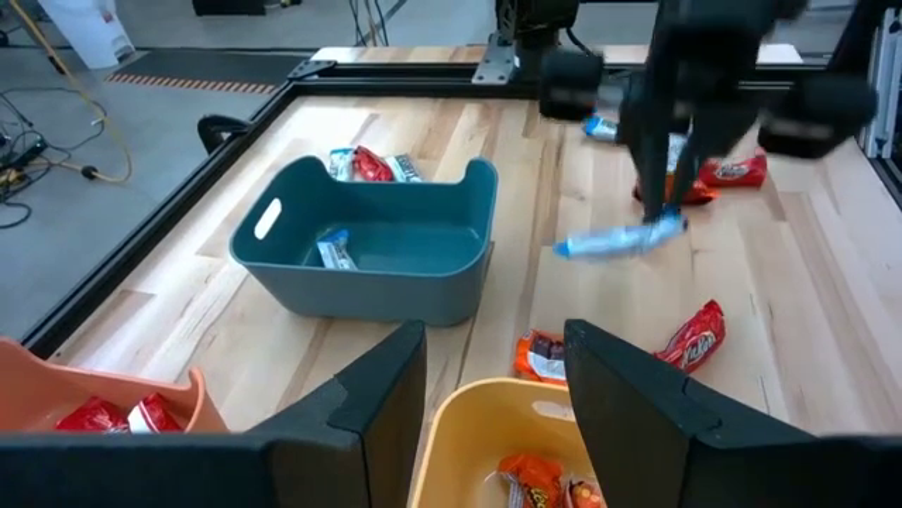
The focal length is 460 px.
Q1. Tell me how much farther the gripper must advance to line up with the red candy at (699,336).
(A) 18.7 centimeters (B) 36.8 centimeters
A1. A

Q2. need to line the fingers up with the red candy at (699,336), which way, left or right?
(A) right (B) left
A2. A

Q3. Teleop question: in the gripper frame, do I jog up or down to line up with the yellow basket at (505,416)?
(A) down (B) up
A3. A

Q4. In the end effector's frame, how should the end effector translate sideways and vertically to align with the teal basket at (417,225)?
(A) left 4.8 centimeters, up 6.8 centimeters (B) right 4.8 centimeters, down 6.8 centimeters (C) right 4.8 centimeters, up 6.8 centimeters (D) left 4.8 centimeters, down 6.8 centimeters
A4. D

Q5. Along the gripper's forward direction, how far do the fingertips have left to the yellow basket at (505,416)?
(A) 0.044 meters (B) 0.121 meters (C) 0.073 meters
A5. B

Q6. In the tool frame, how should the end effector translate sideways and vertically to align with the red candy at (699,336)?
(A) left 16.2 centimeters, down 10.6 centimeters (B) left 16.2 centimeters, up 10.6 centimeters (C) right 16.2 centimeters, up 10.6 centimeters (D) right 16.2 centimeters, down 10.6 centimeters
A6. D

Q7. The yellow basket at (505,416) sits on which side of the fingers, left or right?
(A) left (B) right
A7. B

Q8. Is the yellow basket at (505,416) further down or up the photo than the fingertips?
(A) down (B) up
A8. A

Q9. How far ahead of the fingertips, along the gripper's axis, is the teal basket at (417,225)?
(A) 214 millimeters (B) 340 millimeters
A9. B

